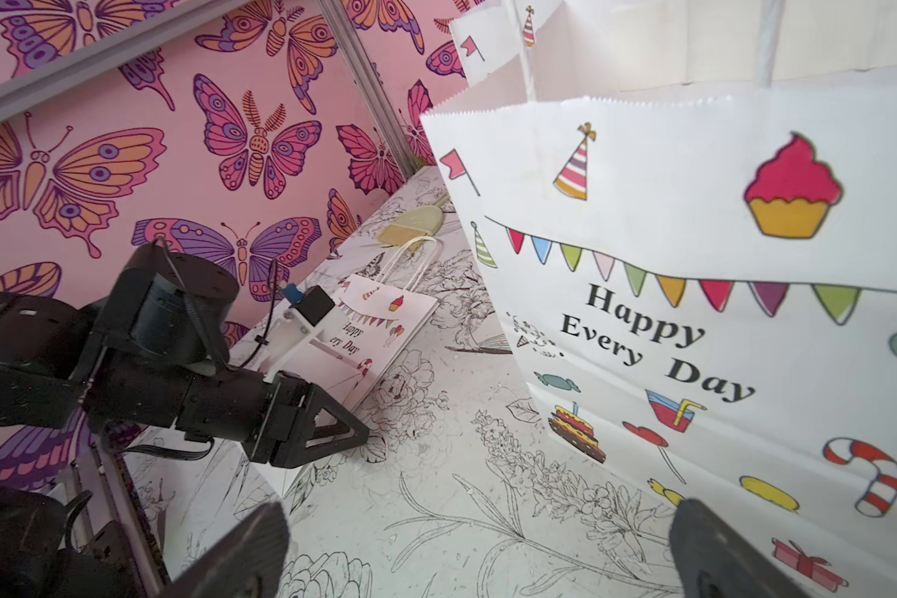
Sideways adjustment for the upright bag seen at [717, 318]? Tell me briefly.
It's 88 mm to the right.
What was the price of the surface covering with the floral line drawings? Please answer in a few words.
The photo cannot tell.
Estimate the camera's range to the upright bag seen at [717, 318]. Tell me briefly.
That's 147 mm.
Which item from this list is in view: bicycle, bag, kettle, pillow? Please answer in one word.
Bag
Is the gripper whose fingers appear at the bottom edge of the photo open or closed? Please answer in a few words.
It is open.
